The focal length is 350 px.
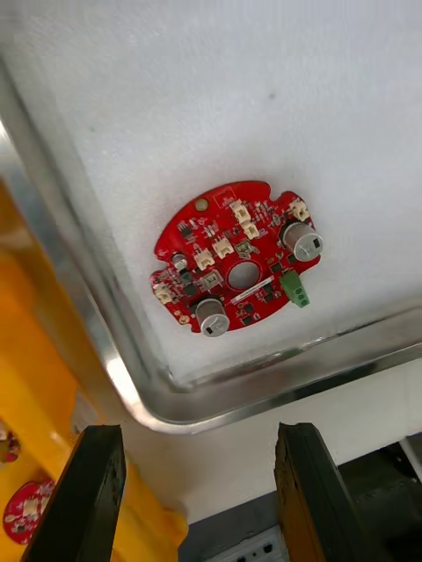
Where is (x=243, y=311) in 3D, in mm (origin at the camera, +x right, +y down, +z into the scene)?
(25, 23, 206)

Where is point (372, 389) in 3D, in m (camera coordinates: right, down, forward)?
(0.129, 0.089, 0.260)

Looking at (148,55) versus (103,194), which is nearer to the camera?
(148,55)

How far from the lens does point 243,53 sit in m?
0.155

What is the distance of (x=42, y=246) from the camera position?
151 mm

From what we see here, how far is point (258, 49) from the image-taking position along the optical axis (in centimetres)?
15.5

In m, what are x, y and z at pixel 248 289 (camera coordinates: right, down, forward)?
(0.026, 0.010, 0.199)

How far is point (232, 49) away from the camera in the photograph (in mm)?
154

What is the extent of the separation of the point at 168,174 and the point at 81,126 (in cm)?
4.5

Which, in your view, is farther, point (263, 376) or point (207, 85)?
point (263, 376)

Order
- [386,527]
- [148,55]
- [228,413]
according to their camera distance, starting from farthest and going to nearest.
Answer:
[386,527]
[228,413]
[148,55]

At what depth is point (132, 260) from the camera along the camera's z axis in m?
0.186

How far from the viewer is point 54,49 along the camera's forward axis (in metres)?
0.143

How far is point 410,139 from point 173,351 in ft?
0.589

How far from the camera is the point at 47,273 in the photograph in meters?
0.182

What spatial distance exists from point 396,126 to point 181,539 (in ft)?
1.078

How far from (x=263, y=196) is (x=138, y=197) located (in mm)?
62

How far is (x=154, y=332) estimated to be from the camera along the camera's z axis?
20.6 centimetres

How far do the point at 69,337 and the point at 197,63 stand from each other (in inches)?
6.20

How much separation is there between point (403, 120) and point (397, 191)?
38 mm

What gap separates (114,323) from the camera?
186 millimetres

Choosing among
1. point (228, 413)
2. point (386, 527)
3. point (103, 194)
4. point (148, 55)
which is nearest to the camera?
point (148, 55)

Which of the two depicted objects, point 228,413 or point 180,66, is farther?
point 228,413
